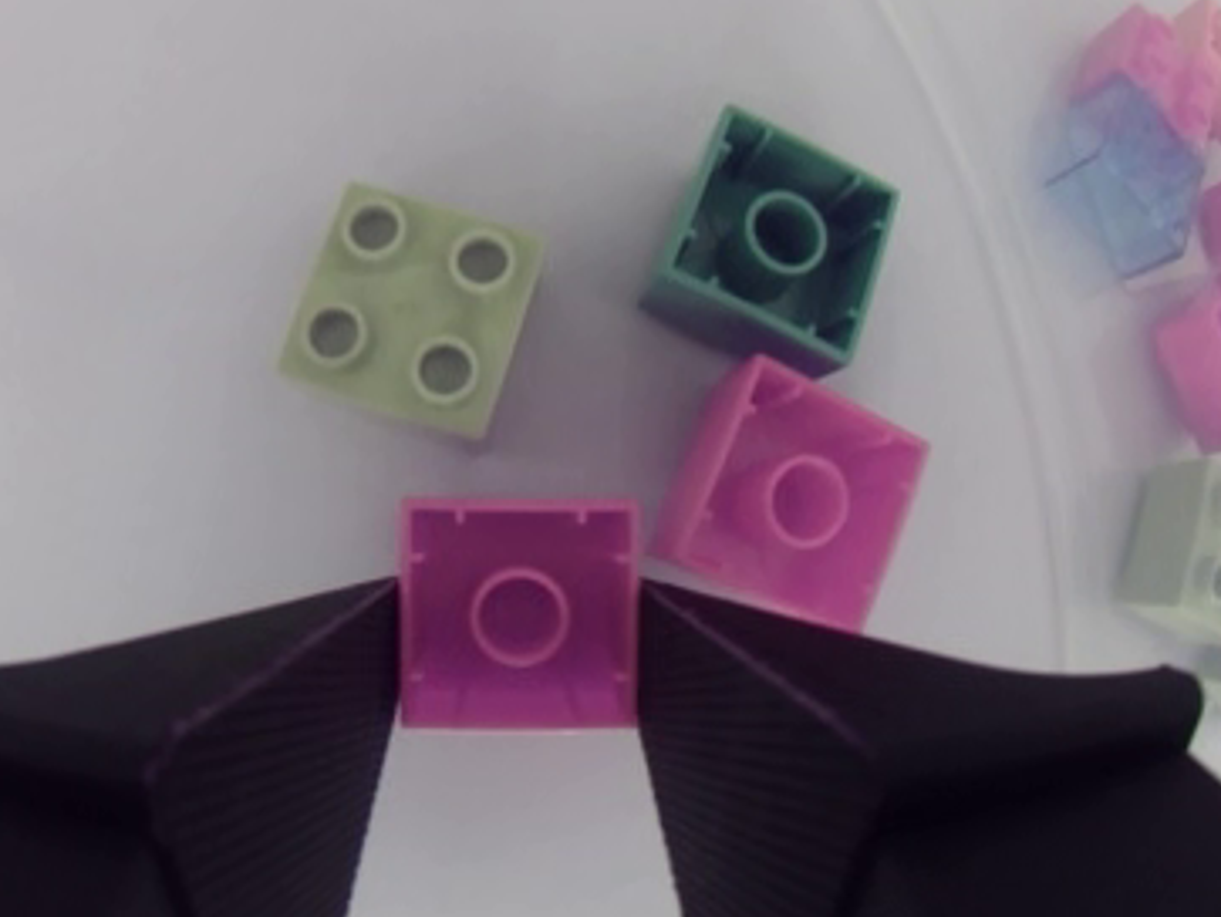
In the photo, the magenta brick at (514, 608) appears, relative to the pink brick at (790, 487), more to the left.
The way the magenta brick at (514, 608) must go, vertically in the frame, to land at the pale yellow-green brick at (406, 308) is up.
From the dark green brick at (777, 237), the spot where the magenta brick at (514, 608) is lies, in the camera's frame, 0.041 meters to the left, 0.051 meters down and 0.023 meters back.
The horizontal direction the dark green brick at (777, 237) must move in the image to reach the pale yellow-green brick at (406, 308) is left.
Toward the dark green brick at (777, 237), the pink brick at (790, 487) must move in the image in this vertical direction: up.
